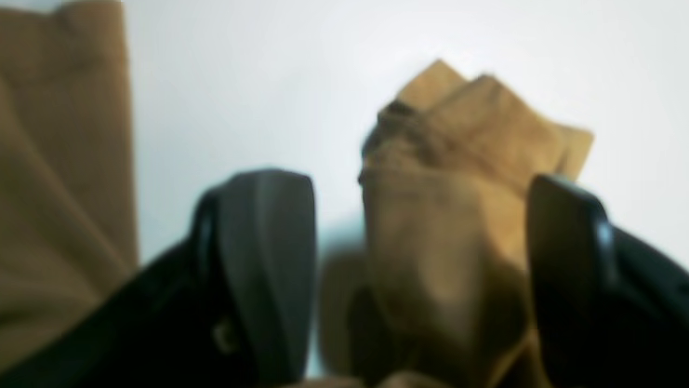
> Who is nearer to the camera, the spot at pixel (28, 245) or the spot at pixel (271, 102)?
The spot at pixel (28, 245).
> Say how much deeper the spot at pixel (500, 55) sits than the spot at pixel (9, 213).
About 0.056 m.
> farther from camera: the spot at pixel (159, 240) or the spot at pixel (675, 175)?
The spot at pixel (675, 175).
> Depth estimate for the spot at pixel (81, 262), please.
About 0.137 m.
